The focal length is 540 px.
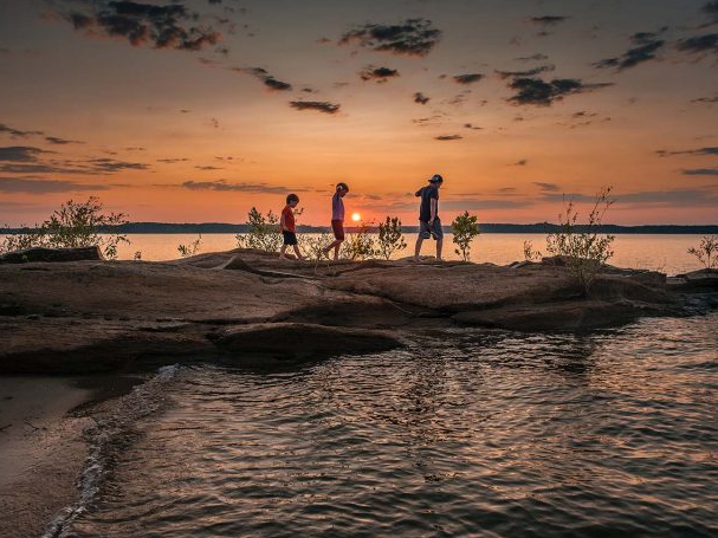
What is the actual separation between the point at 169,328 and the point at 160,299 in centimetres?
179

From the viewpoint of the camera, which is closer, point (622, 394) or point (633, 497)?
point (633, 497)

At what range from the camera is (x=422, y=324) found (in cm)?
1768

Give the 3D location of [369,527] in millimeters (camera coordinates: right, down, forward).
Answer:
(109, 2611, 5431)

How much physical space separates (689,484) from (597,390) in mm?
3946

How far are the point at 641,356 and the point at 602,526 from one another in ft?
29.7

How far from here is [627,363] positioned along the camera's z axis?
12479mm

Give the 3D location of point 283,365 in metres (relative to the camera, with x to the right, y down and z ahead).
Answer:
(-1.74, 2.24, 12.49)

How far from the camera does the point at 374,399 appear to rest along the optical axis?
32.0ft

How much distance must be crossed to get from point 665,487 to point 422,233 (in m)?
16.7

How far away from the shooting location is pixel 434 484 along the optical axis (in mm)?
6336

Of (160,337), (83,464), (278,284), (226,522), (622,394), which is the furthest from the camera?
(278,284)

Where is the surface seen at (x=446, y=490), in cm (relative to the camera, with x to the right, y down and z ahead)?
(101, 255, 618)

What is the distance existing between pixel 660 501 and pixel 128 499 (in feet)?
19.1

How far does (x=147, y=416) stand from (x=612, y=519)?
22.0 ft

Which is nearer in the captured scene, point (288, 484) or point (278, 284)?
point (288, 484)

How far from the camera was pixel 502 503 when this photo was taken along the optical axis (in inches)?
232

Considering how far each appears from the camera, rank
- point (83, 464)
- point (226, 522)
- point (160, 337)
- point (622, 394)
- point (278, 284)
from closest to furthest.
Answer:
point (226, 522) → point (83, 464) → point (622, 394) → point (160, 337) → point (278, 284)

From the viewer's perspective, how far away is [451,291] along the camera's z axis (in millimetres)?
18588

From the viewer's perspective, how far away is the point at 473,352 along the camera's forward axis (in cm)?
1373

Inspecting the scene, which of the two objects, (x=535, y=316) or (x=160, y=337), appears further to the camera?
(x=535, y=316)

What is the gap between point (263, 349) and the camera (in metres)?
13.5

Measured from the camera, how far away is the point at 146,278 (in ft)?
50.7
